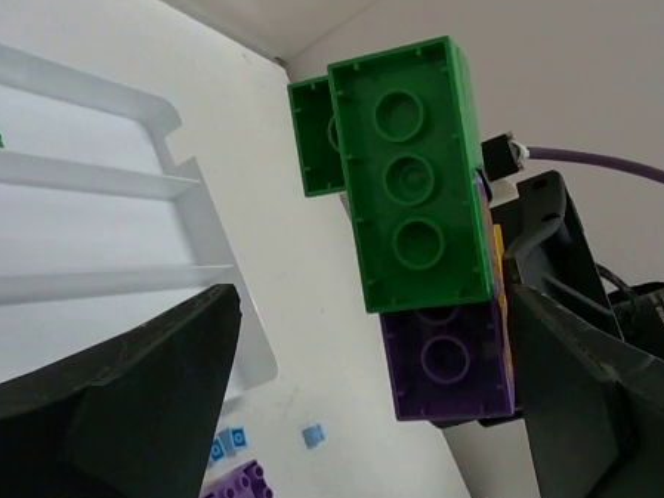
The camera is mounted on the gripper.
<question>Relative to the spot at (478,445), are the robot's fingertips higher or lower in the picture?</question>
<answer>Higher</answer>
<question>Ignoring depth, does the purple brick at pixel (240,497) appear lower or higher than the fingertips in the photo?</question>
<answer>Lower</answer>
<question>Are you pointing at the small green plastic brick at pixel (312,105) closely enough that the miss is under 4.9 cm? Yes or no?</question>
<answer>Yes</answer>
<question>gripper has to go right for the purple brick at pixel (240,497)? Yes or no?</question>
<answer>No</answer>
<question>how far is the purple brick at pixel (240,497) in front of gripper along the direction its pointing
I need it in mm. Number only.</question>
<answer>18</answer>
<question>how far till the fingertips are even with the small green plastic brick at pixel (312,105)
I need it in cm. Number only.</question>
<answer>4.9</answer>
